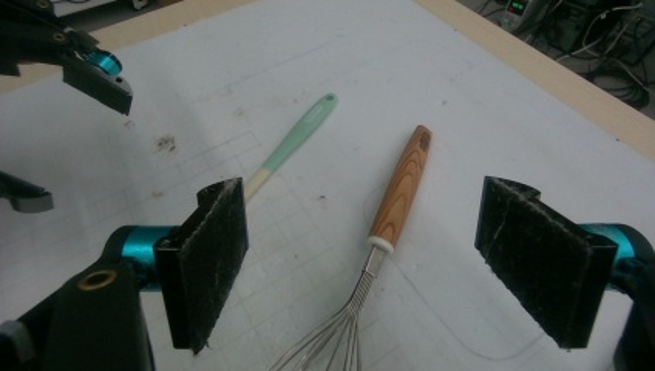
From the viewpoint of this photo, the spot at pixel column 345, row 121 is 313 mm away.
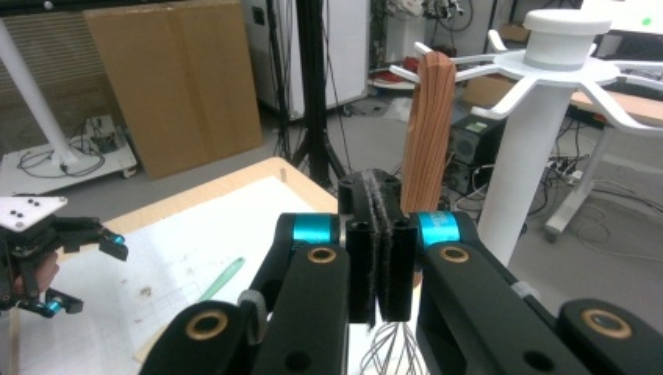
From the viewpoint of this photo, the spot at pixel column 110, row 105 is 2283 mm away.
